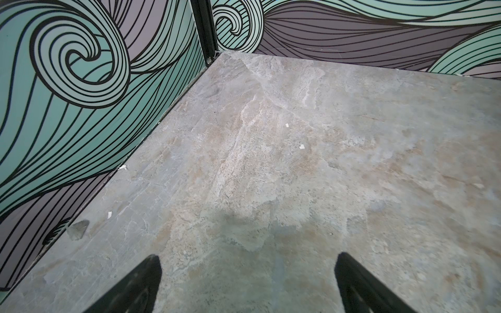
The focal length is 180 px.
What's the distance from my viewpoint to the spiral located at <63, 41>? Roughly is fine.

8 inches

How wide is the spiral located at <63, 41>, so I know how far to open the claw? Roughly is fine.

4 inches

